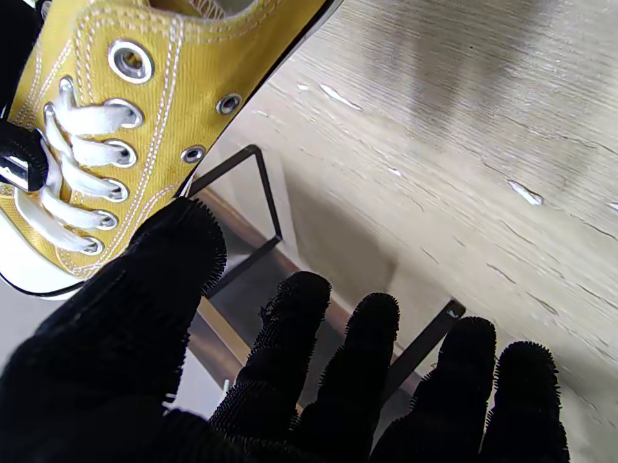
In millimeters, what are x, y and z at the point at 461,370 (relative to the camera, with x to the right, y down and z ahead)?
(48, 44, 108)

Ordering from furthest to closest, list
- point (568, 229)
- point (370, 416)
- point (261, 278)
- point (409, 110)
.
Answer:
point (261, 278), point (409, 110), point (568, 229), point (370, 416)

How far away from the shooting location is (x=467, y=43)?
158 mm

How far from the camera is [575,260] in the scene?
18.2 cm

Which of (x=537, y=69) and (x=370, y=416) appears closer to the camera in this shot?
(x=370, y=416)

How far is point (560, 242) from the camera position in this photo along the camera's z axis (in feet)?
0.599

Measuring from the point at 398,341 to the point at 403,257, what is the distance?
18.7 cm

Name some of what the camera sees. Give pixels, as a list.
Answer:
- shoe rack [260,192]
- held sneaker [121,122]

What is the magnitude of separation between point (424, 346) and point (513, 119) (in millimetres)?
182

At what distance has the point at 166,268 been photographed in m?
0.073

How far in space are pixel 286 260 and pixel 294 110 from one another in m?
0.346

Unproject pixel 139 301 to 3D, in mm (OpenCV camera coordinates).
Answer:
(-32, 13, 66)

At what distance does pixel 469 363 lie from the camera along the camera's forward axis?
4.33 inches

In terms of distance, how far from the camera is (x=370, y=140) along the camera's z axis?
25.1cm

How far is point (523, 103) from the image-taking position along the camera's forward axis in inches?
6.09

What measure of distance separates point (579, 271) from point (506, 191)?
0.057 m

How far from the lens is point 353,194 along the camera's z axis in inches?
12.42

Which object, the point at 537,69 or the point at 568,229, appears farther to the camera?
the point at 568,229
